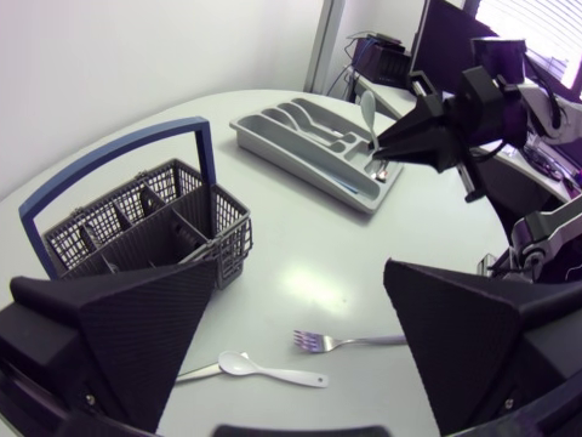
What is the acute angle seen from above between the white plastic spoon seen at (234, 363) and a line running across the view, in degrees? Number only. 11
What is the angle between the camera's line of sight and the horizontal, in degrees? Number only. 45
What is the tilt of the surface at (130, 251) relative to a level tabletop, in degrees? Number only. 87
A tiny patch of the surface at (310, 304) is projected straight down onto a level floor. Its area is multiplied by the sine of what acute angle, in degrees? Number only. 90
